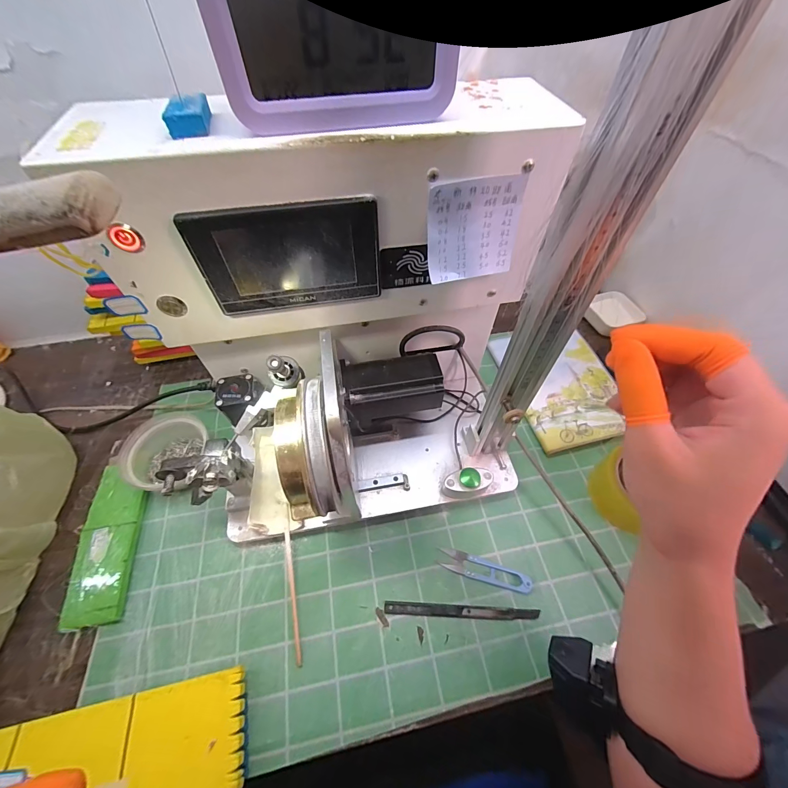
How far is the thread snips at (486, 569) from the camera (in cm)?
38.1
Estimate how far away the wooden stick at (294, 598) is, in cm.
36.4
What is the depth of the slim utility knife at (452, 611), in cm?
36.1
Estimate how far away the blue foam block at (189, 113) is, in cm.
22.0
